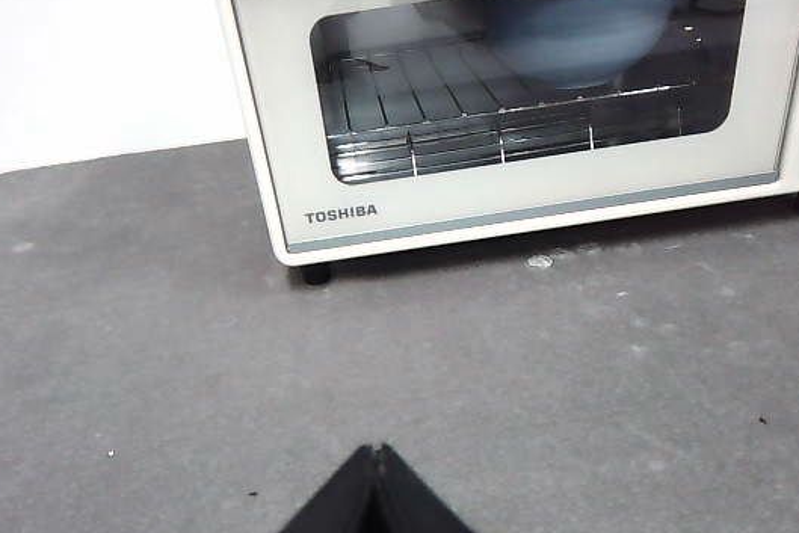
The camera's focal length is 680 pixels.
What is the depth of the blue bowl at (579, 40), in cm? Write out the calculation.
Physical size: about 8.8 cm
Edge pixels: (494, 46), (666, 24)
Size in the image = sqrt((666 - 494)^2 + (46 - 24)^2) = 173 px
Distance from the camera = focal length * physical size / size in the image = 680 * 8.8 / 173 = 34.6 cm
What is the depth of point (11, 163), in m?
0.705
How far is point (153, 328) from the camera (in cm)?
41.1
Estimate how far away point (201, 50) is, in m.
0.662
